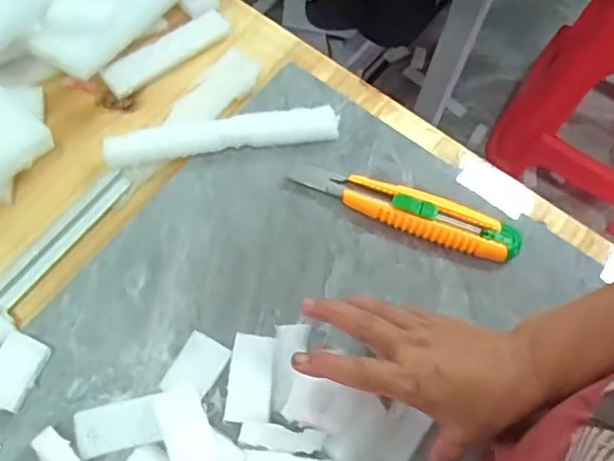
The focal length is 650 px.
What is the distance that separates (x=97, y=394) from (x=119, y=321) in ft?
0.178

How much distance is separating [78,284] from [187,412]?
0.136 m

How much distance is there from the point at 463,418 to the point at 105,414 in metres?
0.234

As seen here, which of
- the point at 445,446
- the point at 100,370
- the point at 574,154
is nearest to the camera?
the point at 445,446

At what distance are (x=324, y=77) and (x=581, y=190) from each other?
36.06 inches

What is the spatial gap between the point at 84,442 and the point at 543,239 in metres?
0.367

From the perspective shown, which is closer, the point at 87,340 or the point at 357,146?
the point at 87,340

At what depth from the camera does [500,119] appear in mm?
1517

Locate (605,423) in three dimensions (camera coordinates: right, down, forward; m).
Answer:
(0.115, 0.074, 0.249)

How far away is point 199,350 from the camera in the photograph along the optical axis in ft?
1.453

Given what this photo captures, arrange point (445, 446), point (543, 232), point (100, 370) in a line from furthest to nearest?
point (543, 232)
point (100, 370)
point (445, 446)

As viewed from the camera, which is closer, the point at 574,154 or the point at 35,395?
the point at 35,395

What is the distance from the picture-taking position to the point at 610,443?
0.239 m

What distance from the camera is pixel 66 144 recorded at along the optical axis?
539mm

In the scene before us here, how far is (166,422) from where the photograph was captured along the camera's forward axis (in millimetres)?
420

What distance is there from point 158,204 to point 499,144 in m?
1.131

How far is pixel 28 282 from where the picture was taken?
0.486 metres

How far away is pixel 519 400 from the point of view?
0.368 metres

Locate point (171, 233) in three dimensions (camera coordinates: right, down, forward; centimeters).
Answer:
(-10.5, 0.2, 50.1)

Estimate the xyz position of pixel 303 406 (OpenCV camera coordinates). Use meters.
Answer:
(-0.002, 0.112, 0.412)

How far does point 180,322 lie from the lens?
0.476 metres

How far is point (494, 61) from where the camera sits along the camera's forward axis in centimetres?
157.3
